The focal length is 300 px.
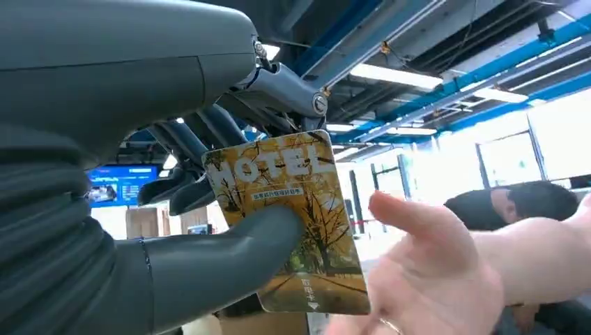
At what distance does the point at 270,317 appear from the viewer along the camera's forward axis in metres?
0.743
